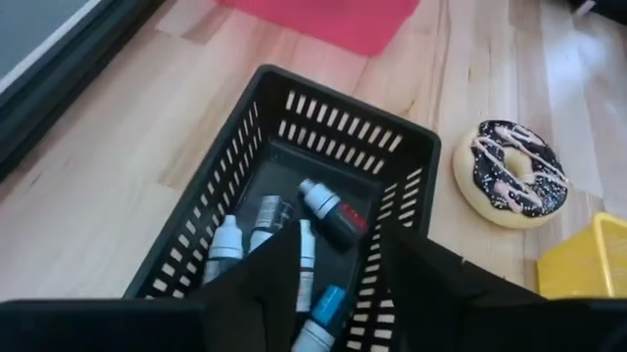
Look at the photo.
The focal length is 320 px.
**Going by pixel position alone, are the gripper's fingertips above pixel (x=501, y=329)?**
yes

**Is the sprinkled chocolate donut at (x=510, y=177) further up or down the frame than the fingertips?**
up

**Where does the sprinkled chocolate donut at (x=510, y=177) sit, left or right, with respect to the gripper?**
right

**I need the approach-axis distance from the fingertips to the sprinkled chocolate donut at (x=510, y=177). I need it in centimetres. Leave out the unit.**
10.8

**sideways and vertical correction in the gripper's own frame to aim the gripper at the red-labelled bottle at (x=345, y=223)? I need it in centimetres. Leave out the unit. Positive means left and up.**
[-0.7, -3.3]

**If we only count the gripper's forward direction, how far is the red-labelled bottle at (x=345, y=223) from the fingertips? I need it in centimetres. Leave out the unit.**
7.0

